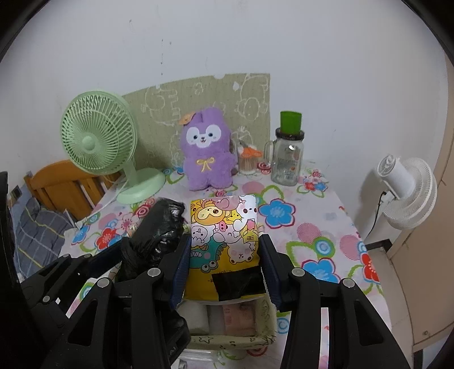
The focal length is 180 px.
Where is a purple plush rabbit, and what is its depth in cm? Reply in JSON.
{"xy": [208, 164], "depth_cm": 42.2}
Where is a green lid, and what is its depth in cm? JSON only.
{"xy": [290, 119], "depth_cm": 34.6}
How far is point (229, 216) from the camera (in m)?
0.119
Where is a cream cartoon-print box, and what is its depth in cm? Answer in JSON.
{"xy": [224, 232], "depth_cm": 11.2}
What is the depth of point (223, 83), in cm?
41.1
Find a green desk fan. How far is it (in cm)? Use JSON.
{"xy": [98, 127], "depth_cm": 27.1}
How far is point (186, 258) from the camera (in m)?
0.096
